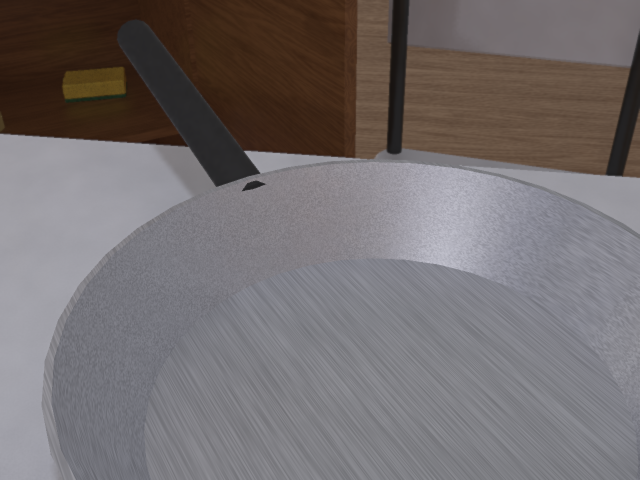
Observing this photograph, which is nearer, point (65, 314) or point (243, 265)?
point (65, 314)

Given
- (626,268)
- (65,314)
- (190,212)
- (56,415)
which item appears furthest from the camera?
(190,212)

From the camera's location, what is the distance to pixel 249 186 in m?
0.346

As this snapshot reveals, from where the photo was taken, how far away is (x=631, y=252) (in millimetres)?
303

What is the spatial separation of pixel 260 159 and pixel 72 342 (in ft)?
0.724

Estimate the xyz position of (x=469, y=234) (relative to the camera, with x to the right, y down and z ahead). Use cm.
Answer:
(7.2, -0.3, 35.2)

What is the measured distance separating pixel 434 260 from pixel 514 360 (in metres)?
0.073

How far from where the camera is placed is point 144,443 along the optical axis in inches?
10.63

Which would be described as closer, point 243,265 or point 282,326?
point 282,326

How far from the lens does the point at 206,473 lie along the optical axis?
0.259m

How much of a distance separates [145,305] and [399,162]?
140mm

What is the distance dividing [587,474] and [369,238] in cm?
15.2

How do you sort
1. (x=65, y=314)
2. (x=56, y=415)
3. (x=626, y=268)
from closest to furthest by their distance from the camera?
(x=56, y=415)
(x=65, y=314)
(x=626, y=268)

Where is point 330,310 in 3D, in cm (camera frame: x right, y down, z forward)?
(0.5, 3.2, 33.1)

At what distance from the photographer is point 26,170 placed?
0.451 m

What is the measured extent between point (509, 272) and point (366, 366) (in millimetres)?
89

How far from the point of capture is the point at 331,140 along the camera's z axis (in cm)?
79.4

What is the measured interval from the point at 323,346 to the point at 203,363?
0.051 meters

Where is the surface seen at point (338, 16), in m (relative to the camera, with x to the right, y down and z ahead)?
(0.018, -0.215, 0.705)

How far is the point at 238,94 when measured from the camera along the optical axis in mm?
1000

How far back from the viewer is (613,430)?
0.272m

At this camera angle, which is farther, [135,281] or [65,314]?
[135,281]

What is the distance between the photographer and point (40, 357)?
1.032 feet
